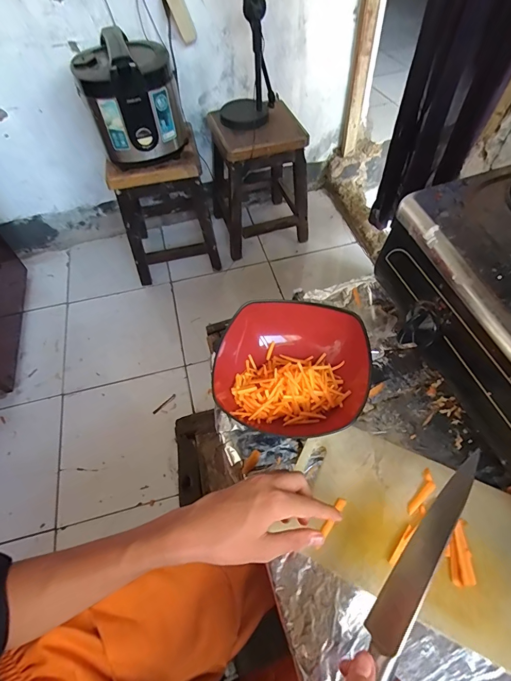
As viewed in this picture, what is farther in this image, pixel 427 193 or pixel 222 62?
pixel 222 62

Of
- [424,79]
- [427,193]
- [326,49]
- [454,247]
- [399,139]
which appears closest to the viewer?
[454,247]

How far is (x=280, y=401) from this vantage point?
1.434 feet

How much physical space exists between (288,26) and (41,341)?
138.4 centimetres

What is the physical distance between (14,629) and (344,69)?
1768mm

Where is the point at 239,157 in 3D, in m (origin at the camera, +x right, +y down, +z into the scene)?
(-0.051, -0.599, 1.181)

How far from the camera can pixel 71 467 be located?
1059 millimetres

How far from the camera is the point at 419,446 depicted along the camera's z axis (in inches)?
16.58

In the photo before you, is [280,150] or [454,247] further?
[280,150]

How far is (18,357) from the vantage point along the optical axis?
1260 mm

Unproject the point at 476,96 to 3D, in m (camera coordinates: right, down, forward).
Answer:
(0.555, -0.613, 0.908)

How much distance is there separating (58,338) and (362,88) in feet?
4.97

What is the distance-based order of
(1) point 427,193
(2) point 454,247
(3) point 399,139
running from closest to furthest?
1. (2) point 454,247
2. (1) point 427,193
3. (3) point 399,139

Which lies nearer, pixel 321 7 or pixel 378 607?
pixel 378 607

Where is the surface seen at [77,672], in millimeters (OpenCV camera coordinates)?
(-174, 323, 352)

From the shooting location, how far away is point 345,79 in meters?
1.41

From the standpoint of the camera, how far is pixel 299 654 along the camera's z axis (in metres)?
0.33

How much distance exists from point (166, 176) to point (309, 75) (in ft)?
2.43

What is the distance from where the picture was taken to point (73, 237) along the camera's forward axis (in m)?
1.64

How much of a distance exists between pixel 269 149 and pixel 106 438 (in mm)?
1061

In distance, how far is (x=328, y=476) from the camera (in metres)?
0.40

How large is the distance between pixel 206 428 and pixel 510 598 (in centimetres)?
81.4

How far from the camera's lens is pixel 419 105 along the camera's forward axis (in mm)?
1097
